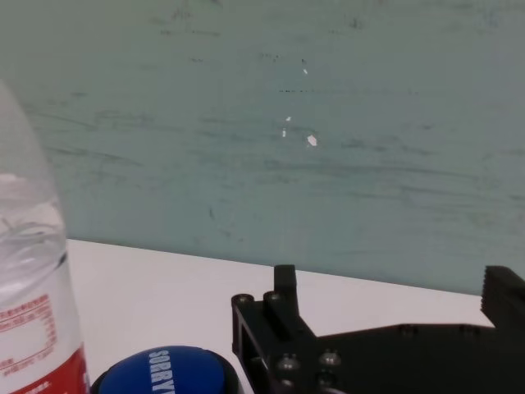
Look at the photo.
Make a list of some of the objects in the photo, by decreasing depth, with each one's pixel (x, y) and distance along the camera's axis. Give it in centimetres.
1. blue button: [176, 369]; 26.1 cm
2. clear plastic water bottle: [41, 351]; 17.1 cm

